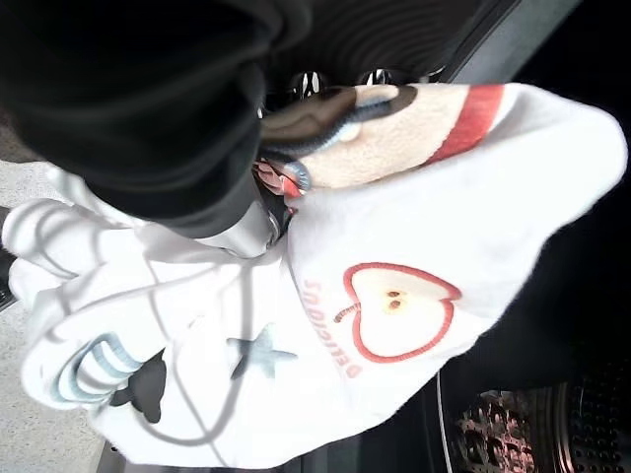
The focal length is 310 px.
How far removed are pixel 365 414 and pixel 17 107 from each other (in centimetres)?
11.4

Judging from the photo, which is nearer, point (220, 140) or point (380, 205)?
point (220, 140)

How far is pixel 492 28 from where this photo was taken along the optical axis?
0.121m

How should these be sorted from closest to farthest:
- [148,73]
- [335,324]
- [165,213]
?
[148,73] → [165,213] → [335,324]

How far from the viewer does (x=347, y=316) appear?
0.302 feet

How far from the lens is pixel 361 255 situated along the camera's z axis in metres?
0.081

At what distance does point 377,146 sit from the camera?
0.075m

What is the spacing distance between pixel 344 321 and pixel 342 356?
1.3 centimetres

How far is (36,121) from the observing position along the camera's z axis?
0.045m

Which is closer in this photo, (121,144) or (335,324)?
(121,144)

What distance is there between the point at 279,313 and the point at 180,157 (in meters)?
0.060

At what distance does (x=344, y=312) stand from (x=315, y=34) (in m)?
0.084

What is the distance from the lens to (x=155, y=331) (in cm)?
10.1

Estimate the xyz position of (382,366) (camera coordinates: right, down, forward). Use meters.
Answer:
(0.025, 0.035, 0.096)

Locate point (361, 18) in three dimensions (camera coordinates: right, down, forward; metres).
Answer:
(0.018, -0.070, 0.094)

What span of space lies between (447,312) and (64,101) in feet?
0.313

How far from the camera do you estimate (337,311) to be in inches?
3.63

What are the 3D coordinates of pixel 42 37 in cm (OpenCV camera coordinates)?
(-3.3, -2.8, 4.0)

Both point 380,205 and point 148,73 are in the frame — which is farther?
point 380,205

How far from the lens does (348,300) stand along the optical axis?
0.090 metres

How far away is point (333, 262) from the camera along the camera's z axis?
0.084 m

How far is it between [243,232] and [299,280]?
22 millimetres

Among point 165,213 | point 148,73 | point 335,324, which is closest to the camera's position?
point 148,73
